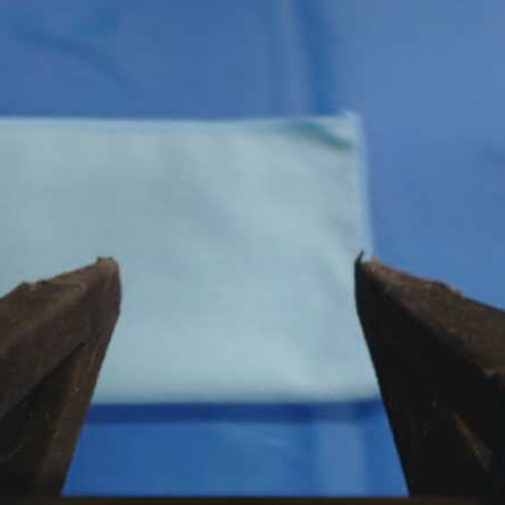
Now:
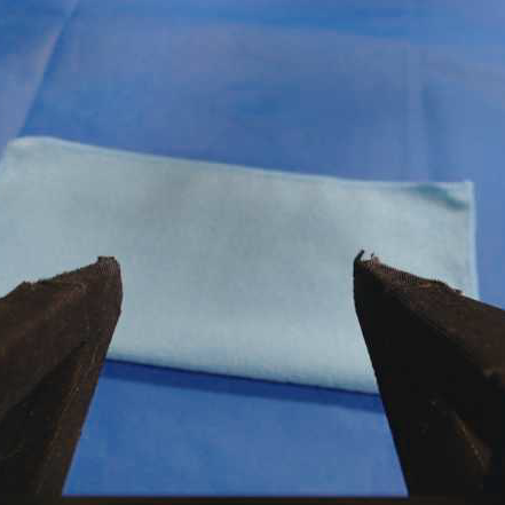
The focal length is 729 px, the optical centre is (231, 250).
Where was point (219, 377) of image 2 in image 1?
hidden
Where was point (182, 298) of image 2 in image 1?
hidden
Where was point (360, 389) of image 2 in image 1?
[236, 409]
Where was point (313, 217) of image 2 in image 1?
[170, 179]
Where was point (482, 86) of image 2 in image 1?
out of view
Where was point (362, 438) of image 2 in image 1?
[242, 468]
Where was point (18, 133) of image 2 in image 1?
out of view
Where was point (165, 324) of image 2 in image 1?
out of view
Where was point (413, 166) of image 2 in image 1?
[290, 89]
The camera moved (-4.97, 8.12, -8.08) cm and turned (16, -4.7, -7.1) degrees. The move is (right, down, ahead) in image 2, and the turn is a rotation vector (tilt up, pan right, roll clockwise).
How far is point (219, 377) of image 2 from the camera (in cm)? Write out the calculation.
Match in image 1: hidden, so can't triangulate
Depth ≈ 36.3 cm
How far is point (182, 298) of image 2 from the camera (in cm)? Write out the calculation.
Match in image 1: hidden, so can't triangulate
Depth ≈ 38.7 cm
